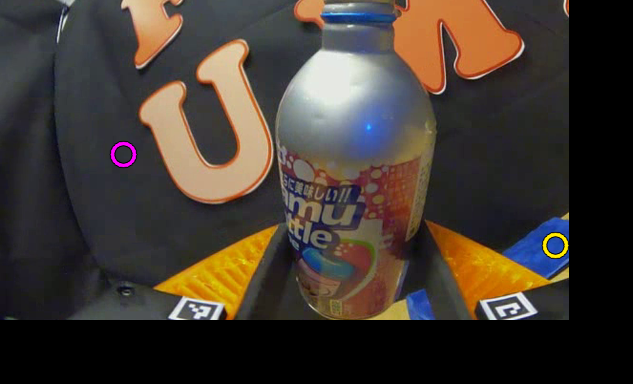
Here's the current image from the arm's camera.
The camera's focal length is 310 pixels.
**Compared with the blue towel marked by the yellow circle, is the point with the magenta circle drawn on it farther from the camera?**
Yep.

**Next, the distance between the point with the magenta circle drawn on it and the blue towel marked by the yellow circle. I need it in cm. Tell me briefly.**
Looks like 87.8 centimeters.

